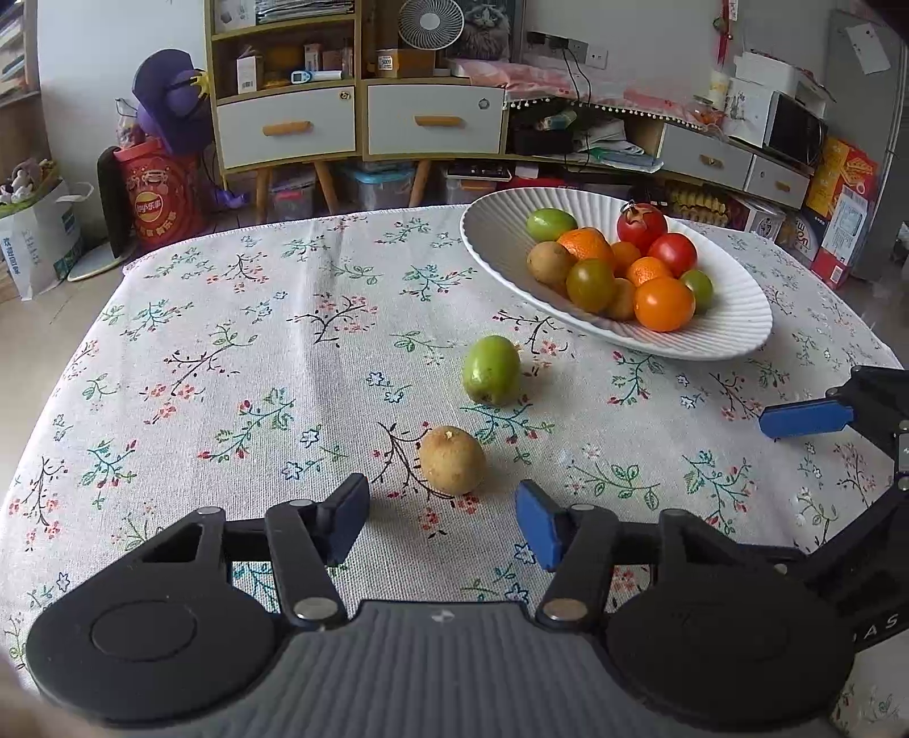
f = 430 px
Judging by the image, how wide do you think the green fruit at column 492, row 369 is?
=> 3 centimeters
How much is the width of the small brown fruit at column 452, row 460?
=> 3 centimeters
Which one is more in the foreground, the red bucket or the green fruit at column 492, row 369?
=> the green fruit
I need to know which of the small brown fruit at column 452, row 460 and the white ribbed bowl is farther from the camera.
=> the white ribbed bowl
